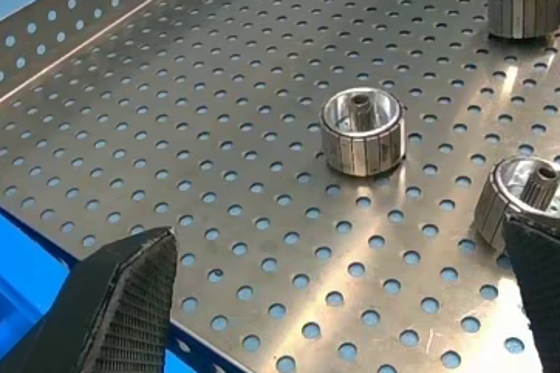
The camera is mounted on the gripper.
Teleop here, how wide is the metal roller at [362, 118] so I can set the jaws? A rough figure will do.
around 4 cm
Range to the metal roller at [362, 118]? A rough figure will do.
around 28 cm
